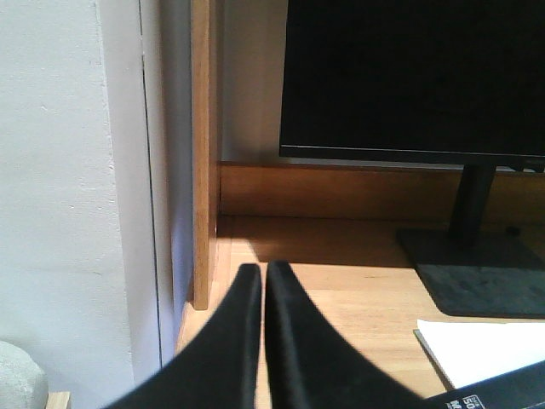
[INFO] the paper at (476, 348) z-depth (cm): 40
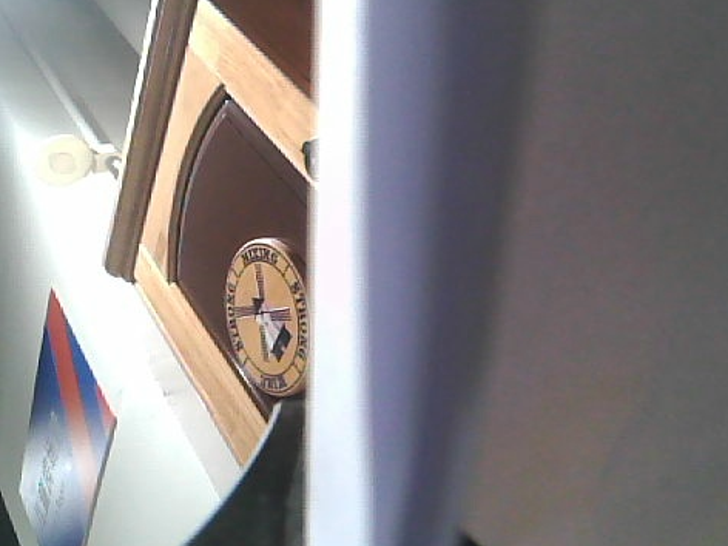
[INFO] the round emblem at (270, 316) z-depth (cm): 74
